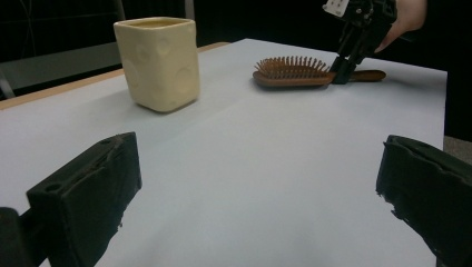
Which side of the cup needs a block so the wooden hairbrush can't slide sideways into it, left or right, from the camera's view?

right

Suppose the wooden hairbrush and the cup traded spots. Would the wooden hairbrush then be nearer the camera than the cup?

yes

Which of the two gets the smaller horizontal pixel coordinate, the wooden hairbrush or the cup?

the cup

